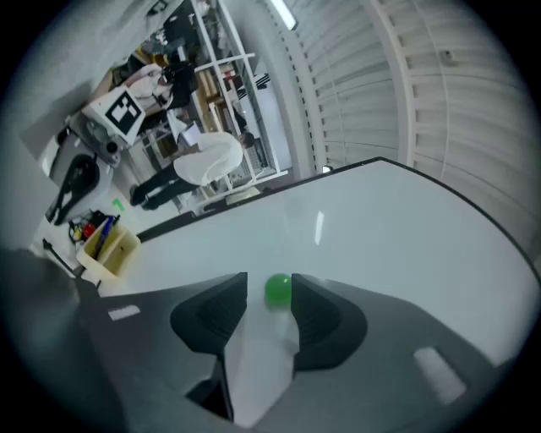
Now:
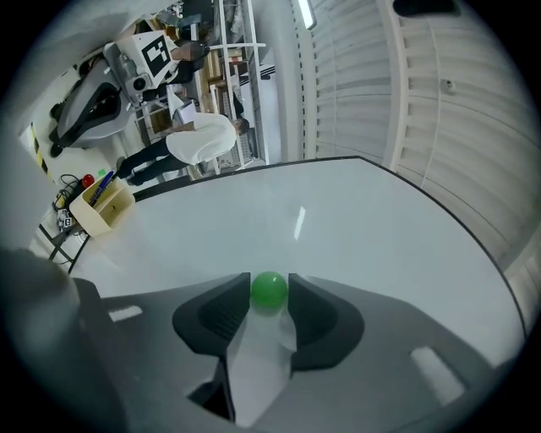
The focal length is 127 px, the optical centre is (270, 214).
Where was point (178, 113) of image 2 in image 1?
[182, 136]
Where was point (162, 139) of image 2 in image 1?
[171, 164]
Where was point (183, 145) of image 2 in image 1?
[191, 168]
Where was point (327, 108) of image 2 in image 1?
[330, 106]
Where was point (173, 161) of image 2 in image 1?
[184, 184]
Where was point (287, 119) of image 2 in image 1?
[292, 124]
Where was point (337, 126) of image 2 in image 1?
[344, 122]
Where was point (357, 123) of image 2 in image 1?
[364, 115]
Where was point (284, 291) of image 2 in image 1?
on the gripper
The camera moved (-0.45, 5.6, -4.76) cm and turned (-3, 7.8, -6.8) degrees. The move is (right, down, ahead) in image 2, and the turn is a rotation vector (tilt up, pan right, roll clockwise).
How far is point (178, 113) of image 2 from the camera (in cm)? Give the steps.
Same point in image 1: (182, 136)
Lens distortion: too large to triangulate
Estimated depth: about 94.0 cm
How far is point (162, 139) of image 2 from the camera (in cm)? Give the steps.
Same point in image 1: (171, 164)
Lens distortion: too large to triangulate
Estimated depth: about 83.5 cm
